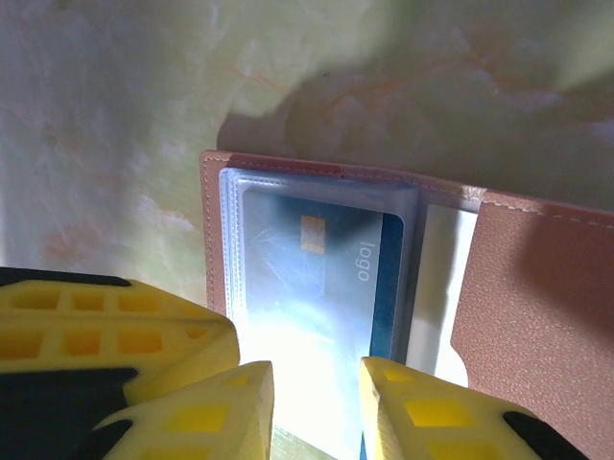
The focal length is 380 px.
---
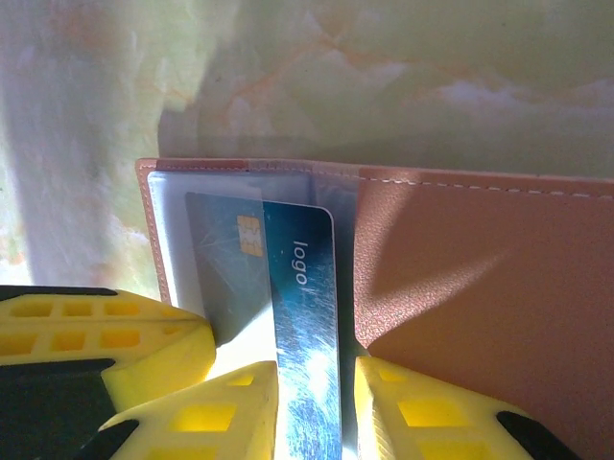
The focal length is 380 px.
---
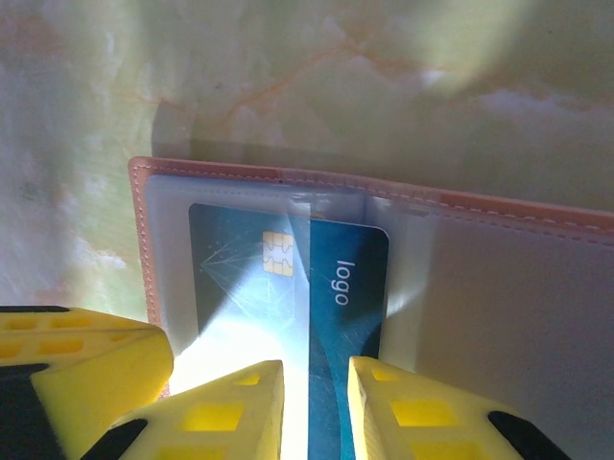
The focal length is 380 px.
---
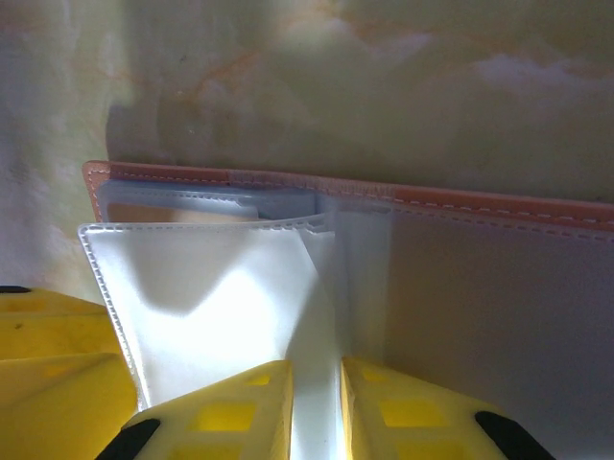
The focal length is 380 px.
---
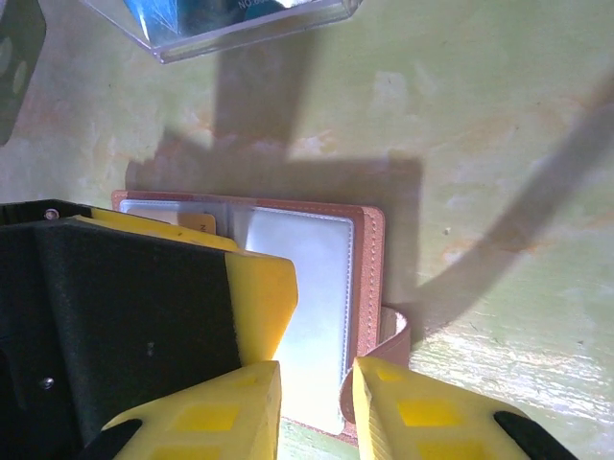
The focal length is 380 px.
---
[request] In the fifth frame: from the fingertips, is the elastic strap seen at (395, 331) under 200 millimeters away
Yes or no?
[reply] Yes
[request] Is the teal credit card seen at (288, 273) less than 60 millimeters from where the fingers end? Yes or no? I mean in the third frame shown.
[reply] Yes
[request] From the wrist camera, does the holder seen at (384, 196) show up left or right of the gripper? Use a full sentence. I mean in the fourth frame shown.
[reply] The holder seen at (384, 196) lies to the gripper's right.
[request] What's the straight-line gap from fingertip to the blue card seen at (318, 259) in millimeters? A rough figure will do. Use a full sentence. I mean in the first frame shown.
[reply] The straight-line distance between the gripper tips and the blue card seen at (318, 259) is 33 millimeters.
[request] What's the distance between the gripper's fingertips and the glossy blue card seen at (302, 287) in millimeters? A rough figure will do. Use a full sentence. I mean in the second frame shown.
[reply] The straight-line distance between the gripper tips and the glossy blue card seen at (302, 287) is 22 millimeters.
